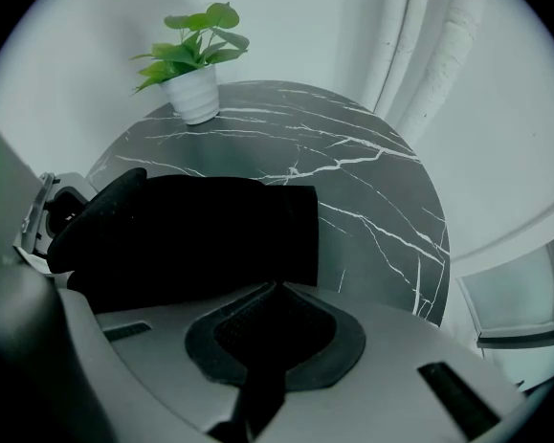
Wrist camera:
Estimate the real-world distance between point [249, 154] and the black bag fabric at [196, 235]. Measure in centimetres.
12.1 centimetres.
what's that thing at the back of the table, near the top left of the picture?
it's a green leafy plant in a white ridged pot.
Depth estimate for point [398, 140], please. Measure in centimetres.
19.6 centimetres.
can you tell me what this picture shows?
a wrist camera view of a gripper by a piece of black fabric on a round dark marble-patterned table, with a potted plant at the back and white walls around it.
What depth would a depth sensor at the camera report for the black bag fabric at [196, 235] (centimetres)?
12.5 centimetres.
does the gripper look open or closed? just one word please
closed
Can you tell how far point [401, 186] is from the camera (centimetres)?
15.0 centimetres.
